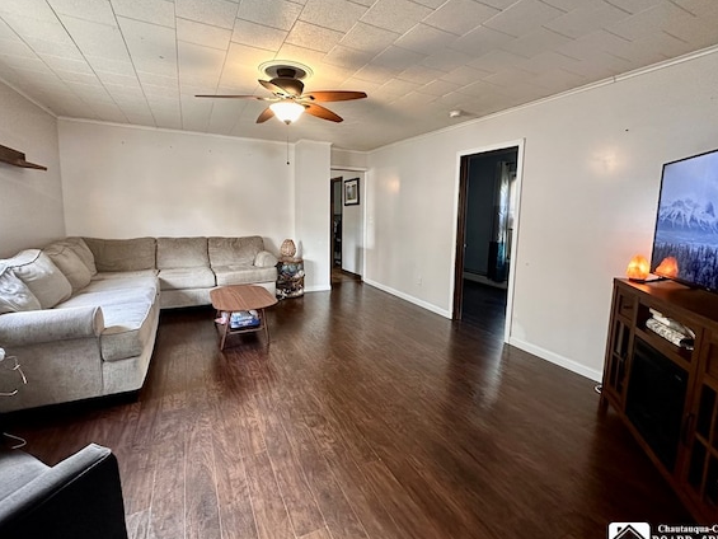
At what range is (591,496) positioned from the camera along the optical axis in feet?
5.47

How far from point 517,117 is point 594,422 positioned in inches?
108

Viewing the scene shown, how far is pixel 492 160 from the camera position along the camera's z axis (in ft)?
20.5

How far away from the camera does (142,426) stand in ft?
7.07

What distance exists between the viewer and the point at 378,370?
292 centimetres

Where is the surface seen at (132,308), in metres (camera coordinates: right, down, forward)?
(-1.81, 0.30, 2.80)

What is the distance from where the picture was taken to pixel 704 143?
2115 mm

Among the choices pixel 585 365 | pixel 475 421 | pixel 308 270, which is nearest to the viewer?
pixel 475 421

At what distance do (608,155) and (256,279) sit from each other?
4.15 meters

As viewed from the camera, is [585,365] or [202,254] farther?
[202,254]

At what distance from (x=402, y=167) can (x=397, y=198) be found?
49 cm

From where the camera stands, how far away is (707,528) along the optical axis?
1397 millimetres

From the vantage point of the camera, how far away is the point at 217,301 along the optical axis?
343 centimetres

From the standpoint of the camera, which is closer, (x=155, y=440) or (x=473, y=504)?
(x=473, y=504)

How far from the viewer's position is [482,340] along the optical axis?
3669 millimetres

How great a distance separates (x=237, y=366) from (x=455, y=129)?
358cm

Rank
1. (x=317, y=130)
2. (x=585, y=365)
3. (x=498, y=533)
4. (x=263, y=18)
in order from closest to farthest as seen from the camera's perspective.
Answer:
(x=498, y=533) < (x=263, y=18) < (x=585, y=365) < (x=317, y=130)

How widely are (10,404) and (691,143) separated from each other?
4.57m

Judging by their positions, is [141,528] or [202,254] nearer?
[141,528]

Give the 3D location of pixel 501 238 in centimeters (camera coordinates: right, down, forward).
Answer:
(255, -57, 608)

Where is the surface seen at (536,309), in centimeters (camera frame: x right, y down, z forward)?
(172, 38, 331)

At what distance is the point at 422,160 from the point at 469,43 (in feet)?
8.79

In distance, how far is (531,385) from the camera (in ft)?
8.90
